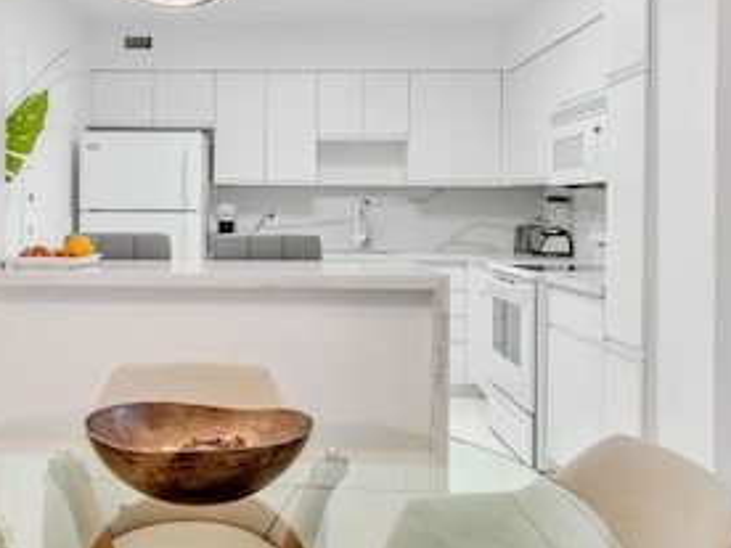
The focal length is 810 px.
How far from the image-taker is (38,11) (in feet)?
13.2

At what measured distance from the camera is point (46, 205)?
4256mm

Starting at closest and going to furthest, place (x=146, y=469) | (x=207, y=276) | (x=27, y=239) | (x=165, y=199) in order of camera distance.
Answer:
1. (x=146, y=469)
2. (x=207, y=276)
3. (x=27, y=239)
4. (x=165, y=199)

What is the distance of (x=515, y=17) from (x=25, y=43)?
9.40 ft

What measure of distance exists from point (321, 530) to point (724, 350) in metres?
1.64

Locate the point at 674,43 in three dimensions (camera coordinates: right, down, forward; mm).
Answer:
(998, -770, 2877)

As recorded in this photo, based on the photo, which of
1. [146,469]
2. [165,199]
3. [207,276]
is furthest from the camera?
[165,199]

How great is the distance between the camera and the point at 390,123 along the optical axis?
5.35 metres

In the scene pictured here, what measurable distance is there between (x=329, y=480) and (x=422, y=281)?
91cm

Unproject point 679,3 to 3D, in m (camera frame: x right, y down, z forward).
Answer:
(1.01, -0.89, 2.85)

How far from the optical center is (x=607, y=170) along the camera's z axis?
3401 mm

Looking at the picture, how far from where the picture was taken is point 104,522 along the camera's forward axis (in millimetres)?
1551

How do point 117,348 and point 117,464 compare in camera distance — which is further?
point 117,348

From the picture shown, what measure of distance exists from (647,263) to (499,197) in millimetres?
2753

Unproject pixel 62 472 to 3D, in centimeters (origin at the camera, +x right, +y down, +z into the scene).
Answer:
(-70, 45, 179)

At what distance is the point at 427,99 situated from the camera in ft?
17.6

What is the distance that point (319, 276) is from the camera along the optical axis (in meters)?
2.57

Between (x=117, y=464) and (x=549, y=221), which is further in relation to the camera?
(x=549, y=221)

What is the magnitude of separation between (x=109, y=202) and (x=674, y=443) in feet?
10.8

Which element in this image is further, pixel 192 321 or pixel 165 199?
pixel 165 199

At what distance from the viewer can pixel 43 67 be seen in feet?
13.6

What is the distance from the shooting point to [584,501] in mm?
1683

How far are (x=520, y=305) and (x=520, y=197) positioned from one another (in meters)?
1.64
